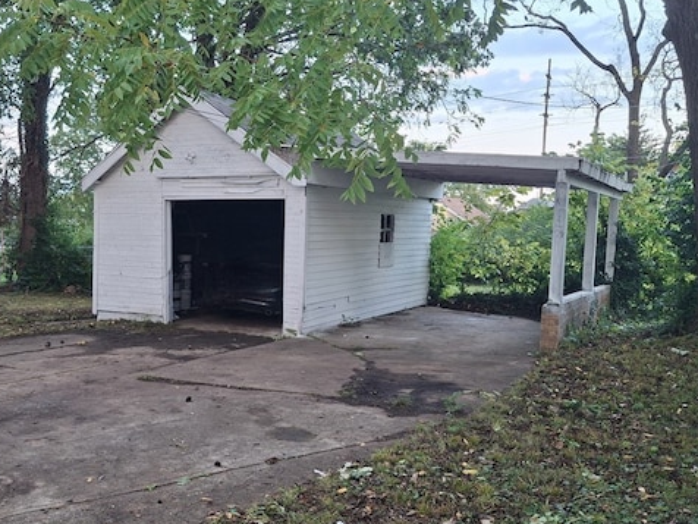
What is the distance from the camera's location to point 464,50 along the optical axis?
14.2 m

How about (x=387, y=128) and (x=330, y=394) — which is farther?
(x=330, y=394)

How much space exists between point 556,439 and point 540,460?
0.52 meters

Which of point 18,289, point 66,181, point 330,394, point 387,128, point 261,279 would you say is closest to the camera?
point 387,128

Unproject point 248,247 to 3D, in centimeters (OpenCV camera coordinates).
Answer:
(-205, -30, 1333)

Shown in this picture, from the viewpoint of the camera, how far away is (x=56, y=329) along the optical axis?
10542 millimetres

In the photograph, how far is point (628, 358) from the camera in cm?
737

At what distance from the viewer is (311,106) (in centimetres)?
317

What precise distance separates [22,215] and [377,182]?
11.6 metres

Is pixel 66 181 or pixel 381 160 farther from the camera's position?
pixel 66 181

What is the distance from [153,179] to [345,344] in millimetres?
4433

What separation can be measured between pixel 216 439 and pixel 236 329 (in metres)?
5.88

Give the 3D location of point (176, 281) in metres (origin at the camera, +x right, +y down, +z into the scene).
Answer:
(-3.11, 0.34, 11.72)

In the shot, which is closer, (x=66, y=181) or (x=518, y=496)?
(x=518, y=496)

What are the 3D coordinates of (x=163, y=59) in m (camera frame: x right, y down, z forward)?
(-0.82, -0.90, 2.89)

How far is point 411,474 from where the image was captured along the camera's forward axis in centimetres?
412

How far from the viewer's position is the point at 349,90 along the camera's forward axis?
3.27 m

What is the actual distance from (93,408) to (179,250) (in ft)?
21.7

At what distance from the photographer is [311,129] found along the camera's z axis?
10.3 ft

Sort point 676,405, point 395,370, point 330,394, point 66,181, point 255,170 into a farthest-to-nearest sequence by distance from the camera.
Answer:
point 66,181 > point 255,170 > point 395,370 > point 330,394 > point 676,405

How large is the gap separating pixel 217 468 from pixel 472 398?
291 centimetres

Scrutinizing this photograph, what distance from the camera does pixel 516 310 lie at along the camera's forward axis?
545 inches

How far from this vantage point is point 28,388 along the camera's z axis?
646cm
